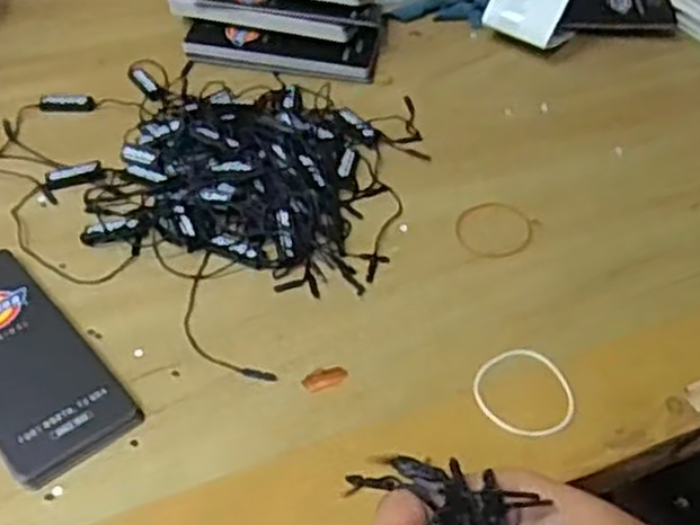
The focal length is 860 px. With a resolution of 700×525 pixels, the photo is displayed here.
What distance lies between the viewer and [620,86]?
0.508m

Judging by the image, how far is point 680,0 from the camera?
547 mm

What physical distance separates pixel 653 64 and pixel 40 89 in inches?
14.08

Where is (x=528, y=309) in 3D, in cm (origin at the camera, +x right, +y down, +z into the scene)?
(7.9, 2.1, 38.5)

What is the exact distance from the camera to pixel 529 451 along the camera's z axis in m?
0.334

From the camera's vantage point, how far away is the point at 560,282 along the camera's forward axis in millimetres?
397

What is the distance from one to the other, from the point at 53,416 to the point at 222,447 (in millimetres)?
65

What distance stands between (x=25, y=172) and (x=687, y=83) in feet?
1.223

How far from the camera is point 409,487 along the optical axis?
240 mm

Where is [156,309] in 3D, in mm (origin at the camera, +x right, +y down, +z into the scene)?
(-84, 20, 369)

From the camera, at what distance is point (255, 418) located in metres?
0.335

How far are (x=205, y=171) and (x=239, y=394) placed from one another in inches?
4.78

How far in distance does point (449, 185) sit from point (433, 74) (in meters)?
0.095

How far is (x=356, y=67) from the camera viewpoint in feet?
1.615

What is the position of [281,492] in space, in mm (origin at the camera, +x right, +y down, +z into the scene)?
(-25, 84, 315)

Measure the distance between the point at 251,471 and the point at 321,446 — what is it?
28 mm

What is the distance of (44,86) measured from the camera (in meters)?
0.472

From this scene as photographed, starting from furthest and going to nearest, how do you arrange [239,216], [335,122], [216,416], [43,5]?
[43,5] > [335,122] > [239,216] > [216,416]

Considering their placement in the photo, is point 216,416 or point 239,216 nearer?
point 216,416

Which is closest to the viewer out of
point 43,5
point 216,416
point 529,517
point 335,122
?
point 529,517

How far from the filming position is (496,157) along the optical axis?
45.3 centimetres

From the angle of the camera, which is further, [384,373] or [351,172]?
[351,172]
